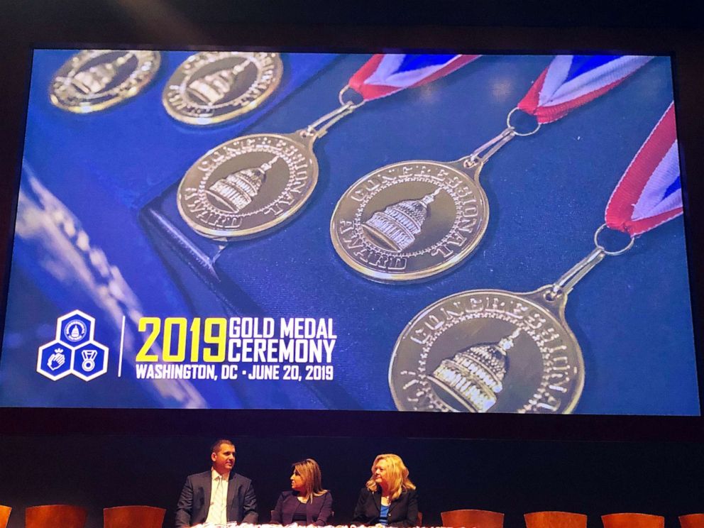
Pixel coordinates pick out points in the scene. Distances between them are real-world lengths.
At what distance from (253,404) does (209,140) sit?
1.78m

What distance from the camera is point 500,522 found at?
5.04m

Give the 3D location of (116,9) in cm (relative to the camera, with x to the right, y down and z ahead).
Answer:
(-163, -176, 620)

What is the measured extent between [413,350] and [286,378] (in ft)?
2.63

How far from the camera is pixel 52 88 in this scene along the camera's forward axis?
19.9 feet

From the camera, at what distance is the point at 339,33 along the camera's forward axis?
20.4 ft

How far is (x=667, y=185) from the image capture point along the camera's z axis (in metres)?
5.81

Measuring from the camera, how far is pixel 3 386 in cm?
550

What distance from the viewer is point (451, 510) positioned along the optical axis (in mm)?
5461

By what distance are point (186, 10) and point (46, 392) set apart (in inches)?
108

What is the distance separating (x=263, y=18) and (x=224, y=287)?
195 cm

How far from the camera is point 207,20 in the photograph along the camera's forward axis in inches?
245

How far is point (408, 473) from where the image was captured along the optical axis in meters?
5.50

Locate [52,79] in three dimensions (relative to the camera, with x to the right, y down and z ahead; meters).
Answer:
(-2.04, -1.26, 6.09)

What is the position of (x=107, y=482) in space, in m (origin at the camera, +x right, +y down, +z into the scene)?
(-1.56, 1.39, 5.70)

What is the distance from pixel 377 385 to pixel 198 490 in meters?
1.25

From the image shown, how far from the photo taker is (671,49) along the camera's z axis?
6.11 meters

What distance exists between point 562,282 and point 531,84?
1.39 meters
